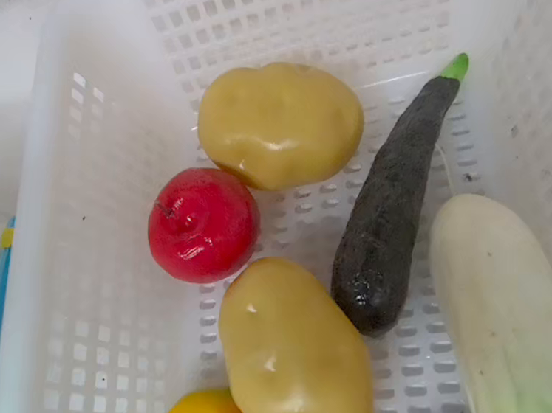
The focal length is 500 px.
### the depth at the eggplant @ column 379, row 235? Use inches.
9.6 inches

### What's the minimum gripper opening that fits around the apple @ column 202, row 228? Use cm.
5.9 centimeters

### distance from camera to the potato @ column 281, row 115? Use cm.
26.5 centimeters

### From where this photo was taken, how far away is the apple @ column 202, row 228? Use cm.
25.6 centimeters

